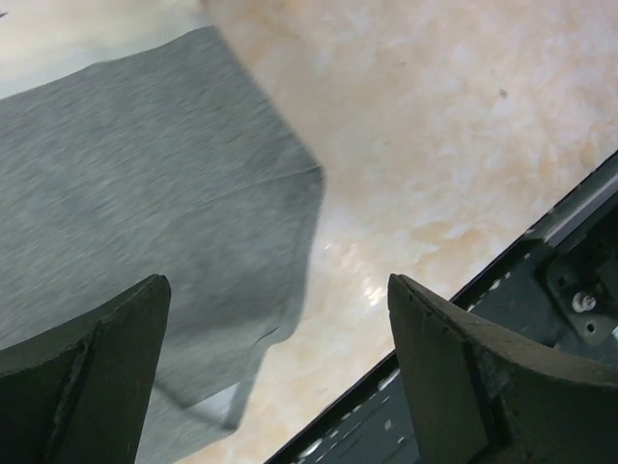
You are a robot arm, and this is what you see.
farther of pixel (68, 149) and pixel (357, 39) - pixel (357, 39)
pixel (108, 142) camera distance - 21 centimetres
pixel (539, 353) or pixel (121, 218) farther away - pixel (121, 218)
measured depth of pixel (405, 283) - 14 centimetres
distance from pixel (68, 149) to pixel (539, 353) - 22 centimetres
pixel (127, 34) depth value - 21 centimetres
